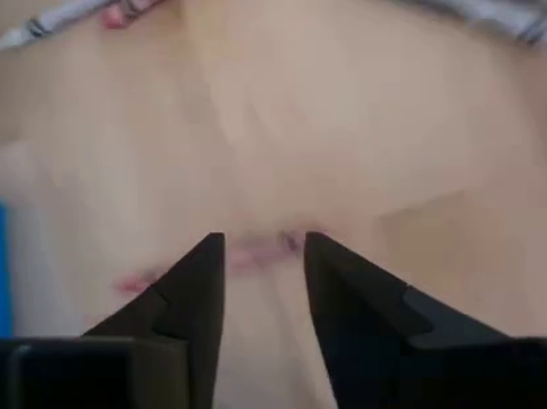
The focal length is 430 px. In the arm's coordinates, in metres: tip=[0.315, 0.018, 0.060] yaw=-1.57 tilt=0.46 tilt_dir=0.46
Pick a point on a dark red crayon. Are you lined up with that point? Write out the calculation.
Dark red crayon: pixel (258, 252)
Going straight down, the gripper lands at: (292, 228)
Offset right in the picture ~ -0.014 m
Offset up in the picture ~ -0.010 m
Picture right, in the arm's axes = (cos(yaw), sin(yaw)) = (cos(-1.57), sin(-1.57)) = (0.001, -1.000)
Picture up, in the arm's axes = (-sin(yaw), cos(yaw)) = (1.000, 0.001)
Move = offset right * picture right + offset up * picture up = -0.014 * (0.001, -1.000) + (-0.010) * (1.000, 0.001) = (-0.010, 0.014) m
Goal = tip + move = (0.315, 0.018) + (-0.010, 0.014) = (0.305, 0.032) m
Distance to move = sqrt((-0.010)**2 + 0.014**2) = 0.017 m
Lined up (within 0.02 m)? 0.017 < 0.02, so yes
